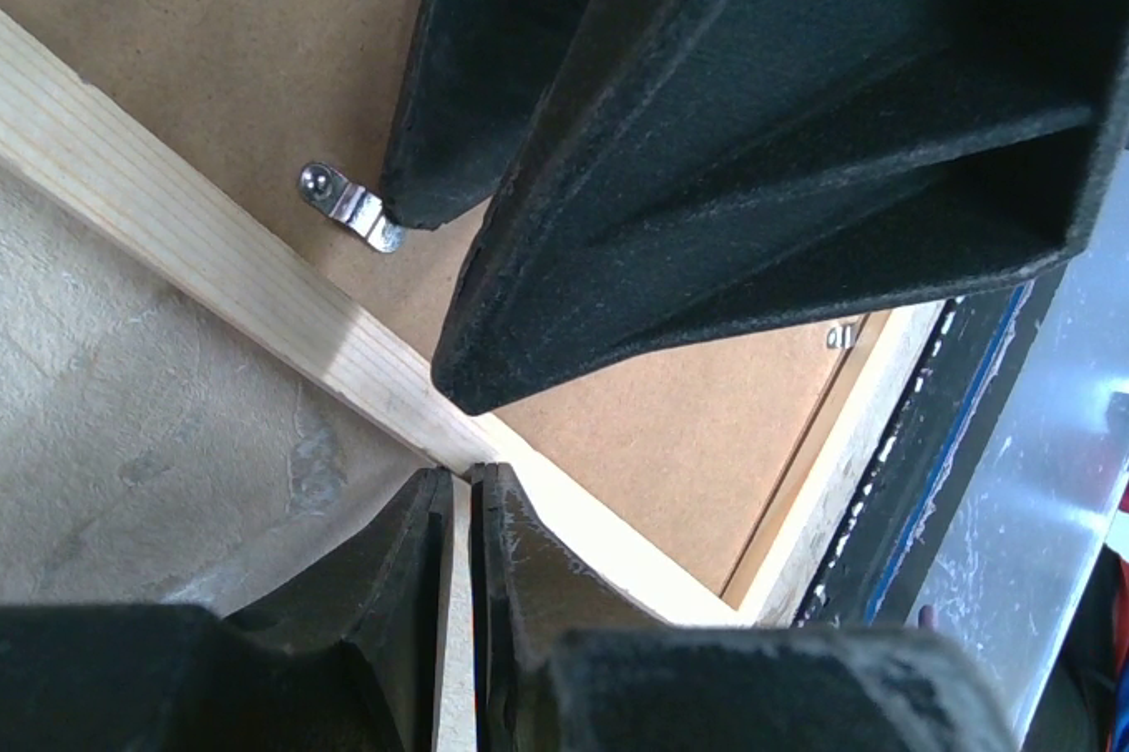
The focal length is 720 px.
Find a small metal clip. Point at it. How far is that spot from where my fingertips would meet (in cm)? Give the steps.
Where the fingertips would meet: pixel (464, 481), depth ≈ 14.8 cm
Small metal clip: pixel (332, 195), depth ≈ 12.4 cm
Ahead = object depth - fingertip depth = 12.4 - 14.8 = -2.4 cm
Right of the fingertips ≈ -2.2 cm
Down from the fingertips ≈ -5.4 cm
Total distance = √(ahead² + right² + down²) = √((-2.4)² + (-2.2)² + (-5.4)²) = 6.3 cm
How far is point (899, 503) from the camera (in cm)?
34.8
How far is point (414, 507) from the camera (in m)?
0.115
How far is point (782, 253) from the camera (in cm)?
9.0
